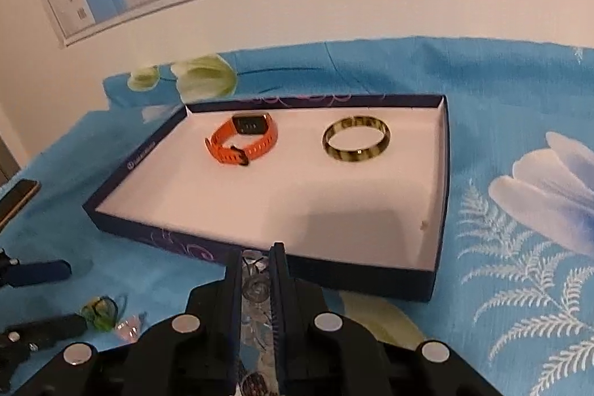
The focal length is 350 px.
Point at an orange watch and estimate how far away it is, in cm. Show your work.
Position in the image: (261, 125)
Endpoints: (215, 158), (272, 119)
Span in pixels = sqrt((272 - 215)^2 + (158 - 119)^2) = 69 px
Physical span ≈ 6.9 cm
Distance from the camera = focal length * physical span / span in pixels = 350 * 6.9 / 69 = 35.0 cm
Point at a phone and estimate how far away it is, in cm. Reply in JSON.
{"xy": [22, 192], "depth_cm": 43.1}
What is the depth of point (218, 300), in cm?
8.9
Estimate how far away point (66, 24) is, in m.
0.621
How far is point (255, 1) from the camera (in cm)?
42.3
